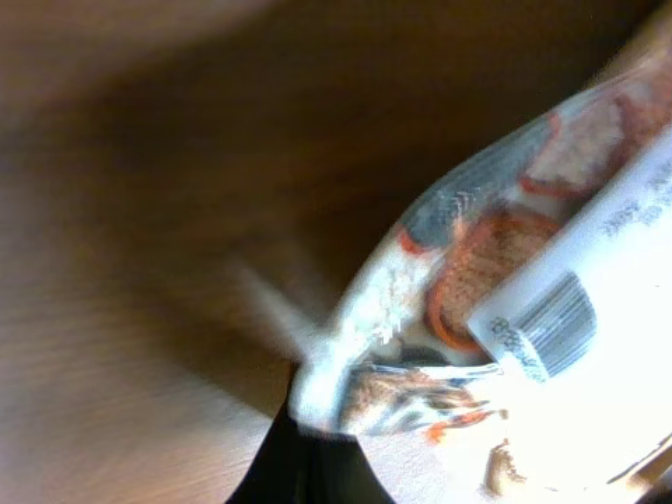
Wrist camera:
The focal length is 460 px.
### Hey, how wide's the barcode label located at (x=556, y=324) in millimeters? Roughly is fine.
I'd say 11 millimeters.

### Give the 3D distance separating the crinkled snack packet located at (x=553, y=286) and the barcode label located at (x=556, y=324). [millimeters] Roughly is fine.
Around 6 millimeters, point to point.

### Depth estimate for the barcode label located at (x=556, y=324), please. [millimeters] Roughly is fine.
Depth: 72 millimeters.

